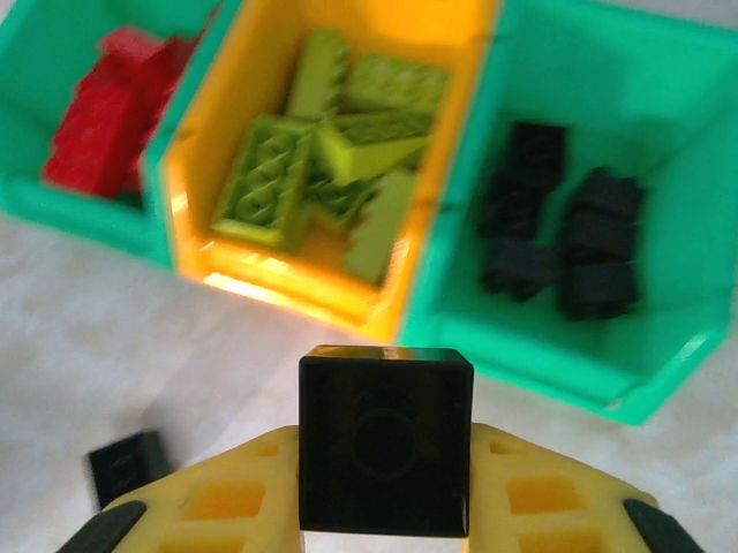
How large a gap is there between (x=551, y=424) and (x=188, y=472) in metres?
0.22

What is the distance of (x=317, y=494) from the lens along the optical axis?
2.97 inches

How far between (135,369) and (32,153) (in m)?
0.14

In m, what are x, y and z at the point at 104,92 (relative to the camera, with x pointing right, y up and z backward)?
(-0.145, 0.104, -0.246)

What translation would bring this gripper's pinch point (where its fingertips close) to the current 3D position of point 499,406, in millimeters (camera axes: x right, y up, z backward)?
(70, -32, -151)

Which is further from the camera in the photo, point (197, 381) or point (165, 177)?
point (197, 381)

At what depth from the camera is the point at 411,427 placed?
7.9 centimetres

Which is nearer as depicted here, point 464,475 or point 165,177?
point 464,475

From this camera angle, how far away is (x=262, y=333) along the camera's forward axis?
0.26 meters

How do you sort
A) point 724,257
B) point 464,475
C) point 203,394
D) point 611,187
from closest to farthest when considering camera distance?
point 464,475 → point 724,257 → point 611,187 → point 203,394

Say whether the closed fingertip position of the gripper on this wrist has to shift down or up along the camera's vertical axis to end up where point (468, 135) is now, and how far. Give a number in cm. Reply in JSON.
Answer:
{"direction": "up", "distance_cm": 9.9}

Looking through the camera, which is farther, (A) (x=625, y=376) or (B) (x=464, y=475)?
(A) (x=625, y=376)

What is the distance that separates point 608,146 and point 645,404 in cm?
15.7

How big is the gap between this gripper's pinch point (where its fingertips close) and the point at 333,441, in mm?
16

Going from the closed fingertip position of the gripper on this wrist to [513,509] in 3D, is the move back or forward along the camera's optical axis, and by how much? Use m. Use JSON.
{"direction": "back", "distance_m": 0.027}

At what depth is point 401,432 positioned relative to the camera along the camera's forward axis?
80 millimetres

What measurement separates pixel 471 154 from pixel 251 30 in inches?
4.96

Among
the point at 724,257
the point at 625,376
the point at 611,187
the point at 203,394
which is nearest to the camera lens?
the point at 724,257

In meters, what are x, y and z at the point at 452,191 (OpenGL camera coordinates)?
(0.035, 0.037, -0.190)

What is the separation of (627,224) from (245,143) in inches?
7.91

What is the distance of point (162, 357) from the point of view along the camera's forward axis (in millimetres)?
263

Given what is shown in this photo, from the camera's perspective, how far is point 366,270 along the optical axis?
0.23 meters

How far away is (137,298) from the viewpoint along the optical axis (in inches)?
10.75

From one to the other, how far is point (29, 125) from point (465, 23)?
0.806 ft

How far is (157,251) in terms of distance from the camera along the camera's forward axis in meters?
0.23

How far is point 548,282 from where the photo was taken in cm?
22.3

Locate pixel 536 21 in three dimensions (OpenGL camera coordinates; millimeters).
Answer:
(82, 128, -221)
